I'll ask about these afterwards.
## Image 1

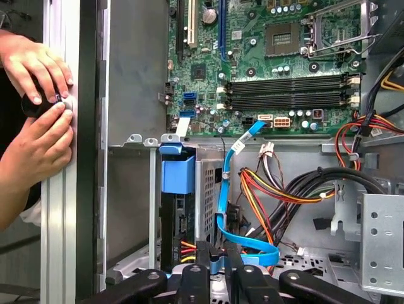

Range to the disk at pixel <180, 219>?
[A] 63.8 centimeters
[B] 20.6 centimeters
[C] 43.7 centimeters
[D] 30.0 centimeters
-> [B] 20.6 centimeters
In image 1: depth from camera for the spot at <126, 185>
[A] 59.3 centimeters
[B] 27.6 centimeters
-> [B] 27.6 centimeters
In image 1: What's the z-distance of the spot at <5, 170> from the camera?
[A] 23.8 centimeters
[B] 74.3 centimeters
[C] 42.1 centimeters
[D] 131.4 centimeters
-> [C] 42.1 centimeters
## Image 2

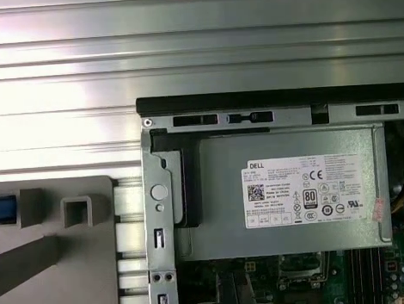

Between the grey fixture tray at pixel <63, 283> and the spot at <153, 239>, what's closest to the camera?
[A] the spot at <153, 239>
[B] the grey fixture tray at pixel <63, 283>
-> [A] the spot at <153, 239>
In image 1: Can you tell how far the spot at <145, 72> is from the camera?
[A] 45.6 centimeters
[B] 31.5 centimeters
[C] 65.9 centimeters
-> [B] 31.5 centimeters
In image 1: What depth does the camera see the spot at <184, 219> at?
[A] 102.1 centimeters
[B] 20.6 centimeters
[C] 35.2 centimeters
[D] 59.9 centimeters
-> [B] 20.6 centimeters
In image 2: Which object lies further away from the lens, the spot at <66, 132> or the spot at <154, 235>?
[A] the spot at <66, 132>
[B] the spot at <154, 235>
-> [A] the spot at <66, 132>
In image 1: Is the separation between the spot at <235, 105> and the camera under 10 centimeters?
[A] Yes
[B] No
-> [B] No
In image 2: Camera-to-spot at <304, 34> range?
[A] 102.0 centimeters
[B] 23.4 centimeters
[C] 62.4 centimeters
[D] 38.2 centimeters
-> [D] 38.2 centimeters
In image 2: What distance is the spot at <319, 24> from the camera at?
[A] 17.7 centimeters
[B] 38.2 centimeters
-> [B] 38.2 centimeters
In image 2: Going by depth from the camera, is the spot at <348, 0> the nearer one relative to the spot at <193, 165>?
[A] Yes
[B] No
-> [B] No
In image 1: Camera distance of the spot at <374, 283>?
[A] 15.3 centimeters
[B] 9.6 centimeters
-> [A] 15.3 centimeters
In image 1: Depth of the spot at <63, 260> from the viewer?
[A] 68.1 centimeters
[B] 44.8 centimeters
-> [B] 44.8 centimeters
